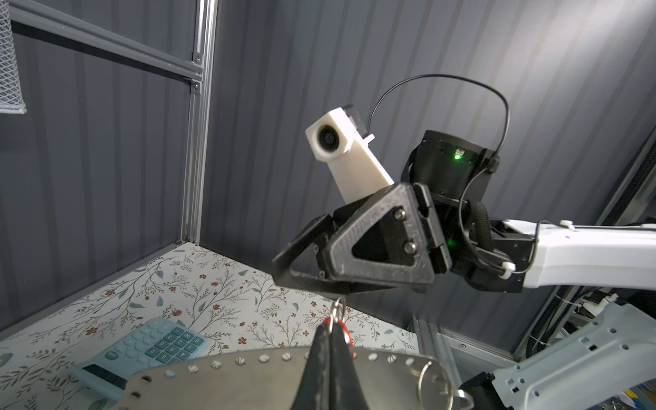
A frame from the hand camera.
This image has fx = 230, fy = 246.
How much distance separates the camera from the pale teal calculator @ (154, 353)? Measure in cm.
38.5
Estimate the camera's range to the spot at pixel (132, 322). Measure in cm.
44.3
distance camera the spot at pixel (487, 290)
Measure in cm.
23.2
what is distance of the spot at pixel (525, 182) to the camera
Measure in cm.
52.4
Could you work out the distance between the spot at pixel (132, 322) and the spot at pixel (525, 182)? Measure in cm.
86.1
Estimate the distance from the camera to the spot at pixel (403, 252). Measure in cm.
15.6
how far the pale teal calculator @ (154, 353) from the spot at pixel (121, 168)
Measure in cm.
36.4
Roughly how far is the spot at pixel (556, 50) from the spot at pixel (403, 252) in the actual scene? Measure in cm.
59.0
